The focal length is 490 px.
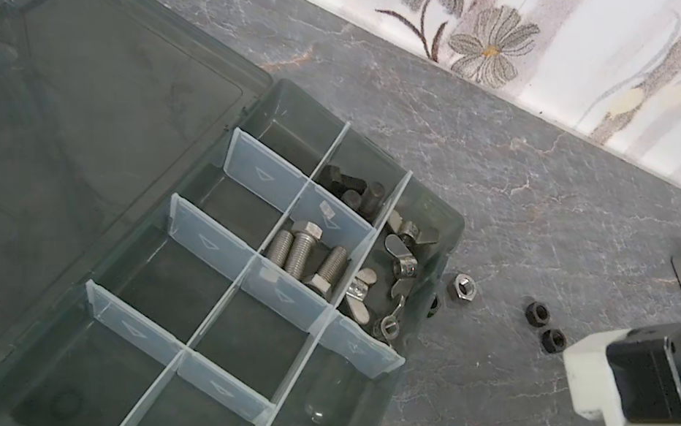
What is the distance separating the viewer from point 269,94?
0.416m

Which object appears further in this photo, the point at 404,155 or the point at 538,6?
the point at 538,6

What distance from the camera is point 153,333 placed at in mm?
292

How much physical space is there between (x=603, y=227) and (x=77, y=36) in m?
0.574

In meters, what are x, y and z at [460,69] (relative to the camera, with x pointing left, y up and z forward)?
(-0.159, 0.170, 0.634)

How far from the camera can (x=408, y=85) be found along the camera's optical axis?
0.558 metres

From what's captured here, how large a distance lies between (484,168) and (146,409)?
1.319 ft

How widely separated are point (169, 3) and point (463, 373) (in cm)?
41.4

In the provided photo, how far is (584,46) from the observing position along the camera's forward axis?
592mm

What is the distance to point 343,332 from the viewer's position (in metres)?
0.344

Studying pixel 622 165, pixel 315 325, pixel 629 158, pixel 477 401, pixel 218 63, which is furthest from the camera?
pixel 629 158

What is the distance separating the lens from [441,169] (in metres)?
0.516

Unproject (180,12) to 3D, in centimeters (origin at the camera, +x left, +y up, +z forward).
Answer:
(14.4, 17.1, 48.4)

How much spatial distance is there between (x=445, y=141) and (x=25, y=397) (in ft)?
1.389

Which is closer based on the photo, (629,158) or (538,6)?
(538,6)

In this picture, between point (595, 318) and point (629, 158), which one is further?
point (629, 158)

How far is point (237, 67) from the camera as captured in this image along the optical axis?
0.446m

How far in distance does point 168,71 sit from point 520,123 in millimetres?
408

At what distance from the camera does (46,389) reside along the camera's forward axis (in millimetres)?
302

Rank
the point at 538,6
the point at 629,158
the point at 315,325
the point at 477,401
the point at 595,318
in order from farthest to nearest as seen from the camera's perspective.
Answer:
1. the point at 629,158
2. the point at 538,6
3. the point at 595,318
4. the point at 477,401
5. the point at 315,325

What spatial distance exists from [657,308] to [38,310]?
0.609 meters

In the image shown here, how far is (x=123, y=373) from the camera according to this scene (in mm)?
320

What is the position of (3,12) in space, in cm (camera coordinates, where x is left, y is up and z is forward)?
(25.1, 13.9, 40.8)
